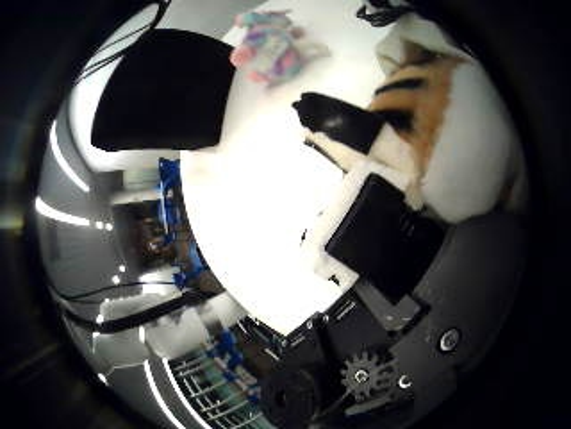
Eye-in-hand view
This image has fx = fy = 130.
Input: What's the camera's distance to the spot at pixel <282, 233>? Measure in metres. Tell me briefly.
Output: Its depth is about 0.174 metres.
Input: For this image, determine the depth of the spot at pixel <165, 236>. Measure in metres. Tell me briefly.
Output: Its depth is about 3.199 metres.
Input: How much distance separates the camera from the spot at pixel <173, 254>? Measure in metres. Tell me briefly.
Output: That's 5.698 metres.
